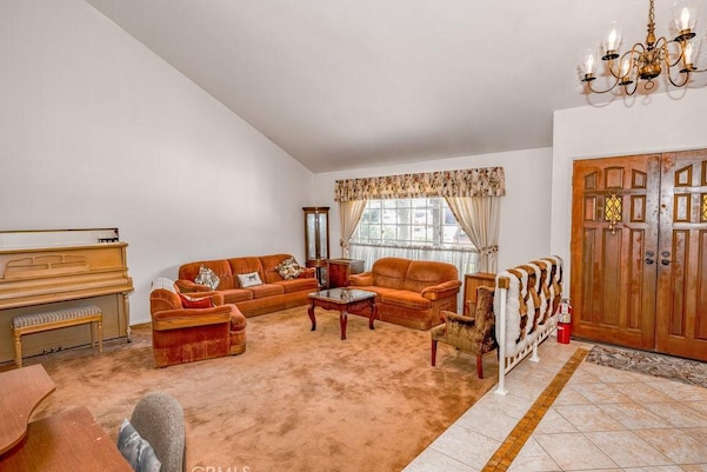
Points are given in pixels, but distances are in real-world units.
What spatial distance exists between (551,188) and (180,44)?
17.1ft

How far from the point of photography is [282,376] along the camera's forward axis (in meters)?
3.60

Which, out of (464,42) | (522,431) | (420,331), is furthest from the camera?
(420,331)

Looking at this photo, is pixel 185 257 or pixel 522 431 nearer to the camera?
pixel 522 431

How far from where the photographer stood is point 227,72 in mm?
5248

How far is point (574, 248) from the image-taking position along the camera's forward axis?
4256mm

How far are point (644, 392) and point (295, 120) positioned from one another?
536 cm

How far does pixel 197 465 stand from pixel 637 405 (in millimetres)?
3192

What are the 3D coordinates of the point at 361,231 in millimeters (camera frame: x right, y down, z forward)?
(161, -94, 7373)

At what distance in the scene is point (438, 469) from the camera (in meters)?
2.23

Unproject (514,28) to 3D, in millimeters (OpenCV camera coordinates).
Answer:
(1414, -1817, 3270)

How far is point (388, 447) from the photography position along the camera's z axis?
8.09 ft

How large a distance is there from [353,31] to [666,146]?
3287mm

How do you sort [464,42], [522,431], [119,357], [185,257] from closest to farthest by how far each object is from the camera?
[522,431] < [464,42] < [119,357] < [185,257]

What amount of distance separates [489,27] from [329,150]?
369cm

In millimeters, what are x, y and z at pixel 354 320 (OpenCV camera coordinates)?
(17, 1231, 5489)

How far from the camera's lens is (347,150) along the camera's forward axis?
21.1 feet

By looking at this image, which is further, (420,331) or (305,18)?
(420,331)

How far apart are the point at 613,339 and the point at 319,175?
5752 millimetres

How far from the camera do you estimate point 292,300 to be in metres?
6.24

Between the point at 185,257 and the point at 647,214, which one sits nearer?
the point at 647,214

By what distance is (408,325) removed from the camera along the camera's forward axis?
202 inches

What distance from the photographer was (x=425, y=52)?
3783 millimetres
